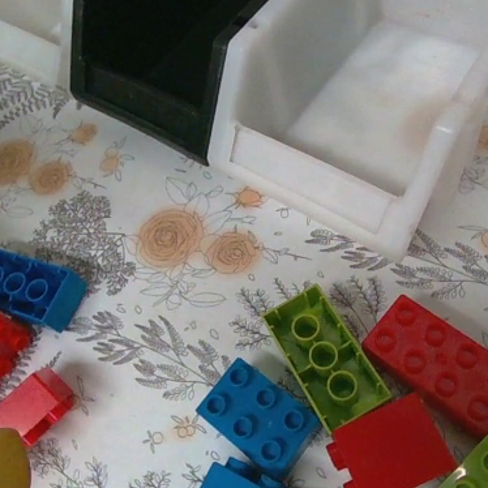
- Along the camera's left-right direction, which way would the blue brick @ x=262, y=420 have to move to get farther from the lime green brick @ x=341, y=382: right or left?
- Left.
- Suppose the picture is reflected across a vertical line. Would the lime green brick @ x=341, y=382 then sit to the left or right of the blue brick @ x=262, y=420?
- Left.
